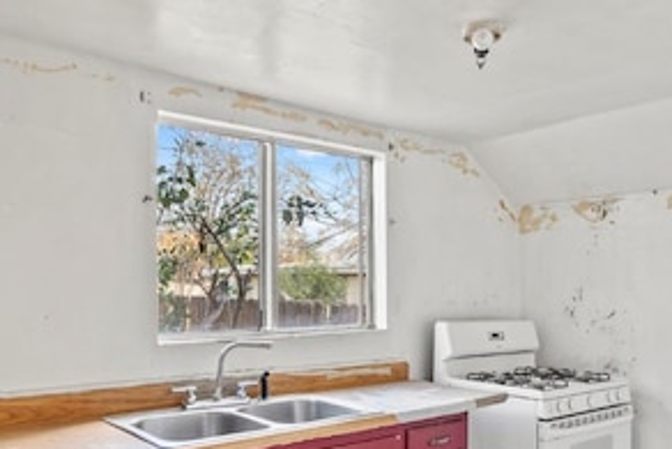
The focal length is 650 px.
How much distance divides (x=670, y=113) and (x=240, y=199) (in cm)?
197

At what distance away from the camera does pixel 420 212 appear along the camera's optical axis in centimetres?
357

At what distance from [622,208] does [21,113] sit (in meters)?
2.91

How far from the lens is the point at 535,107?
305cm

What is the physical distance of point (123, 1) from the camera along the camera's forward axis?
2065 mm

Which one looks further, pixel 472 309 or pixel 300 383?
pixel 472 309

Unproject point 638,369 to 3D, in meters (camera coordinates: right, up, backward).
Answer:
(1.63, -0.79, -3.38)

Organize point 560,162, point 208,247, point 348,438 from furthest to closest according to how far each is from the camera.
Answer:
point 560,162
point 208,247
point 348,438

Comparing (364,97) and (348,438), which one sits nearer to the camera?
(348,438)

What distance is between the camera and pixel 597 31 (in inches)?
86.1

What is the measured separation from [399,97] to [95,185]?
51.8 inches

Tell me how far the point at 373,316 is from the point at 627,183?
1518mm

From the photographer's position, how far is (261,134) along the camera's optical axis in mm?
3046

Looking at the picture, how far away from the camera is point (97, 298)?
2464mm

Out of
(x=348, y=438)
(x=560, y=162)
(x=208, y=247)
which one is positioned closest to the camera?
(x=348, y=438)

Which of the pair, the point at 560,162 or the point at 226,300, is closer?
the point at 226,300

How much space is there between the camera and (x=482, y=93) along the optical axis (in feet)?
9.41

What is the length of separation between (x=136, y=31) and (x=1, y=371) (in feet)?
4.03

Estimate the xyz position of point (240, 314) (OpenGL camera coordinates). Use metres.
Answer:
(-0.42, -0.42, -2.95)

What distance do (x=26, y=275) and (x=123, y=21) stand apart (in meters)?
0.92

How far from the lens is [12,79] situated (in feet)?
7.79

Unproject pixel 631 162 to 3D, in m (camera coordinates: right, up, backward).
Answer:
(1.51, 0.30, -3.30)

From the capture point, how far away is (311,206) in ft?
10.7
